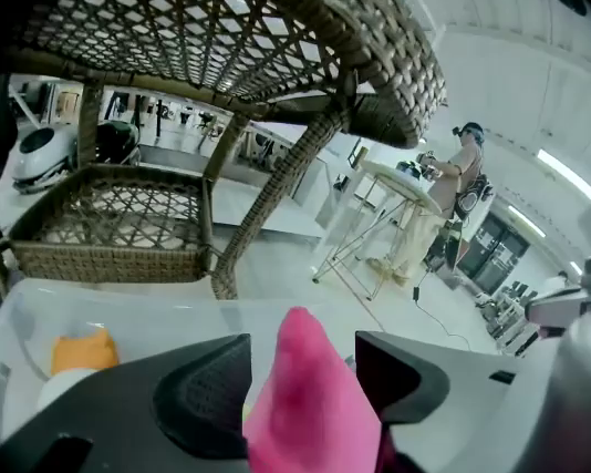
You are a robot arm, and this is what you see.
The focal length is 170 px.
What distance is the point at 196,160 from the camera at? The estimated depth of the point at 196,160 from the camera is 105.3 centimeters.
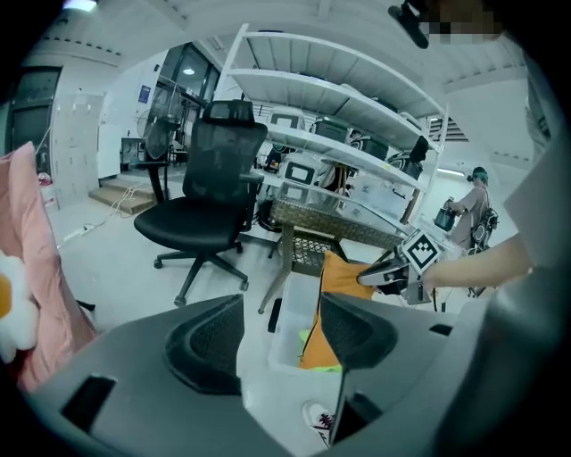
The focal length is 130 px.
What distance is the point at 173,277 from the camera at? The estimated depth of the point at 173,277 from the camera is 72.5 centimeters.
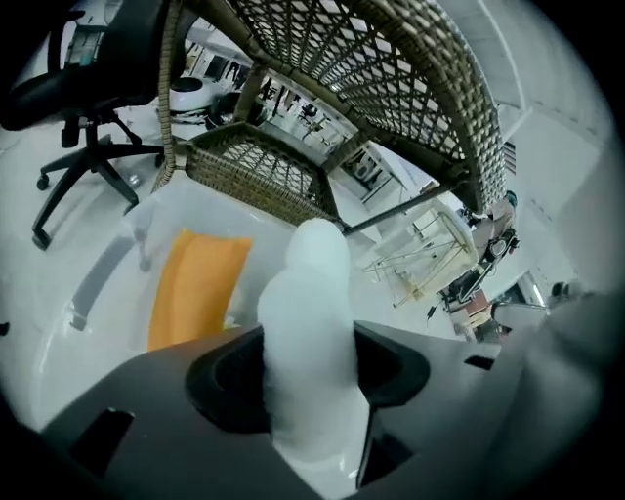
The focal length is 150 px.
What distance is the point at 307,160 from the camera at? The estimated depth of the point at 307,160 from the camera is 53.8 centimeters.
